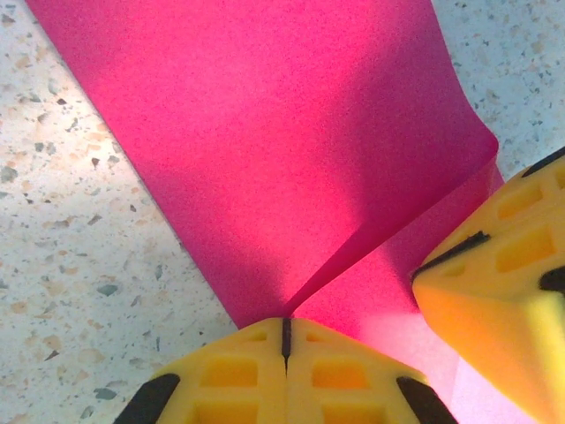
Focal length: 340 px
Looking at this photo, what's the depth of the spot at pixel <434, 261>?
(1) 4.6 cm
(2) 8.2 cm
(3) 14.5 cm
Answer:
2
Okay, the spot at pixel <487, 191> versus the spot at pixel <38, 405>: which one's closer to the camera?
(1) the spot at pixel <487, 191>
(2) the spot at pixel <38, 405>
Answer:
2
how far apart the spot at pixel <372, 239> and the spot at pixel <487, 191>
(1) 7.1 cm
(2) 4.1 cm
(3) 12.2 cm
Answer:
2
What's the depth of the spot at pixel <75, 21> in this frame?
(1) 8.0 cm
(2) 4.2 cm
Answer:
1
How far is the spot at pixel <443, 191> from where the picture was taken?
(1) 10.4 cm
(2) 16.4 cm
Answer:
1
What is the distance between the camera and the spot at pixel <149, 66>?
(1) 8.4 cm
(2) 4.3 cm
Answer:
1
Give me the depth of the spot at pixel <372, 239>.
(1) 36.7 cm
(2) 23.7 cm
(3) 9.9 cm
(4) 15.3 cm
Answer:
3
